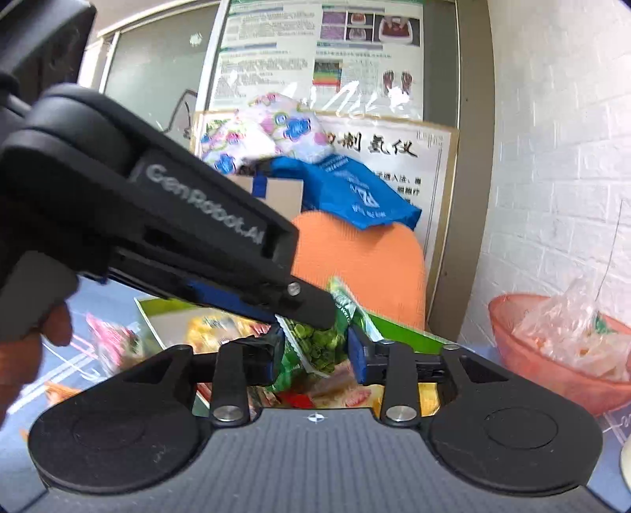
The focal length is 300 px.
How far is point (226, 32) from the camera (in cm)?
86.3
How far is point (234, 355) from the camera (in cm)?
8.3
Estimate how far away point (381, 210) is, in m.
0.737
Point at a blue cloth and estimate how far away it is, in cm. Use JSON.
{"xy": [340, 186], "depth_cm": 67.7}
